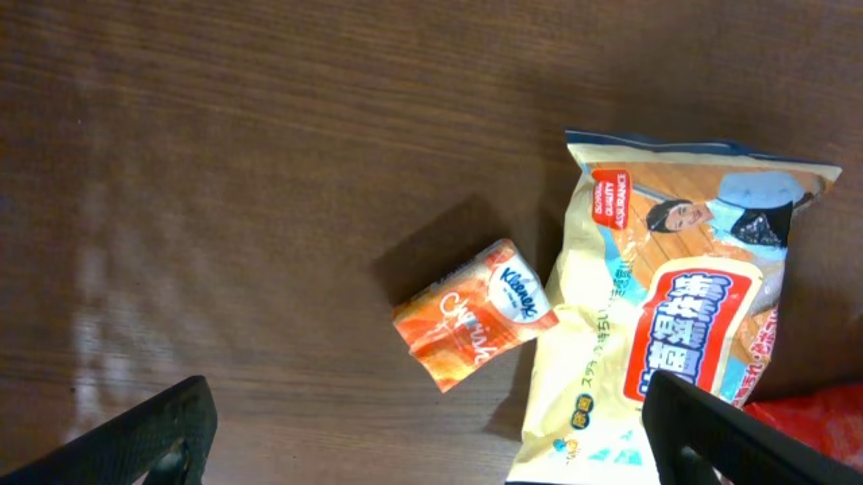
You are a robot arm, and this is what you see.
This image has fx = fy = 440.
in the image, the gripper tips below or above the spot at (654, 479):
above
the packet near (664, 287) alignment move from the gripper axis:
right: 0.118 meters; down: 0.046 meters
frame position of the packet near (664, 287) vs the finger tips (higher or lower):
higher
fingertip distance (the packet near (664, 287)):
0.174 meters
